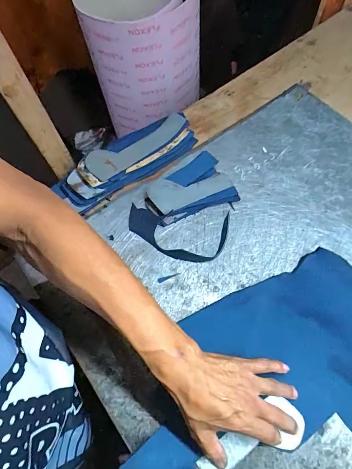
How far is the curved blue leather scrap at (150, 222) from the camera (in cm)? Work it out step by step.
Opposite edges: (128, 227), (227, 235)
Actual size ≈ 16.0 cm
Apparent size = √((227 - 128)² + (235 - 227)²) = 99 px
Focal length ≈ 310 px
Distance from the camera = focal length · actual size / apparent size = 310 · 16.0 / 99 = 50.1 cm
